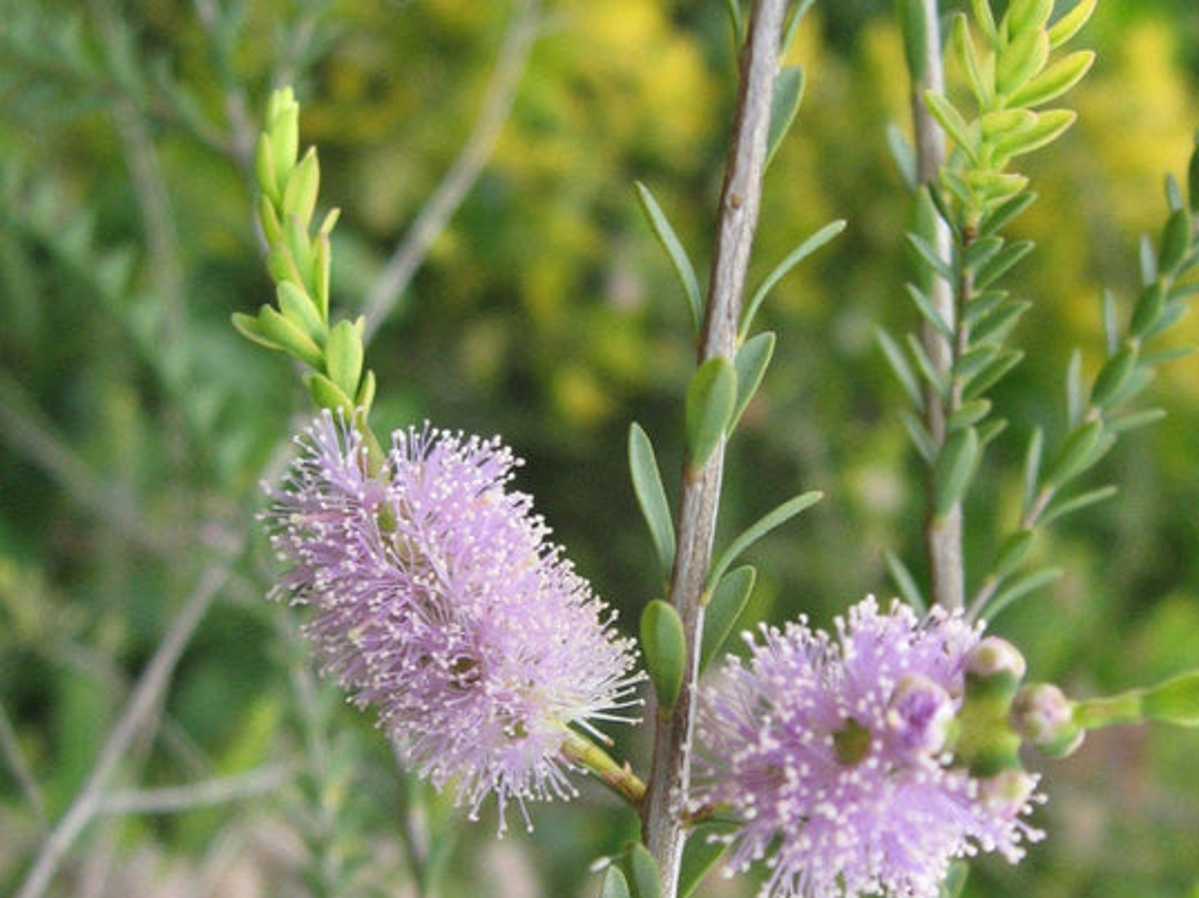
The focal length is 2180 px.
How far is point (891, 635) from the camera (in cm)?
17.1
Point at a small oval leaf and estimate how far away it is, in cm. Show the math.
Pixel: (650, 497)
Opposite edges: (632, 425), (668, 577)
Span in the image = √((668 − 632)² + (577 − 425)²) = 156 px
Physical span ≈ 1.2 cm
Depth = focal length × physical span / span in the image = 2180 × 1.2 / 156 = 16.8 cm
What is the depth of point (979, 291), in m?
0.20
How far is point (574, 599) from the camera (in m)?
0.19
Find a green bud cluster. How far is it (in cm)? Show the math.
Pixel: (302, 271)
Opposite edges: (271, 94), (336, 412)
Span in the image = √((336 − 271)² + (412 − 94)²) = 325 px
Physical span ≈ 2.5 cm
Depth = focal length × physical span / span in the image = 2180 × 2.5 / 325 = 16.8 cm
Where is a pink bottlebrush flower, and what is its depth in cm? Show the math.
Pixel: (445, 610)
Opposite edges: (311, 427), (570, 789)
Span in the image = √((570 − 311)² + (789 − 427)²) = 445 px
Physical span ≈ 3.6 cm
Depth = focal length × physical span / span in the image = 2180 × 3.6 / 445 = 17.6 cm
